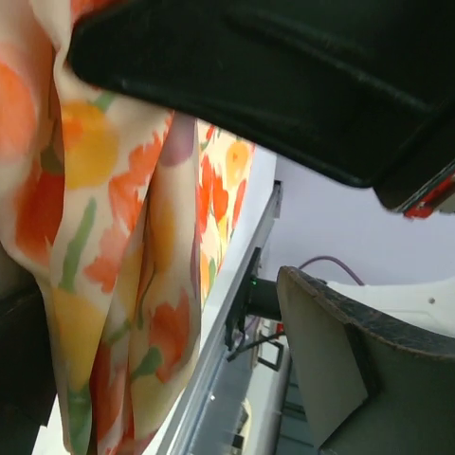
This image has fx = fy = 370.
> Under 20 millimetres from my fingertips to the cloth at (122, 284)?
no
